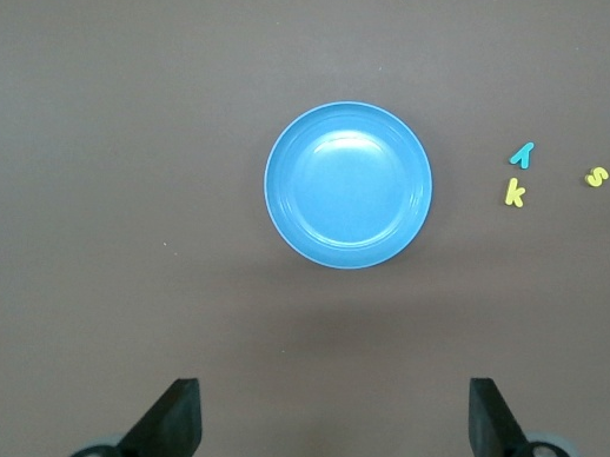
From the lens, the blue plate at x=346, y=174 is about 55.5 cm away.
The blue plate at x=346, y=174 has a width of 19.8 cm.
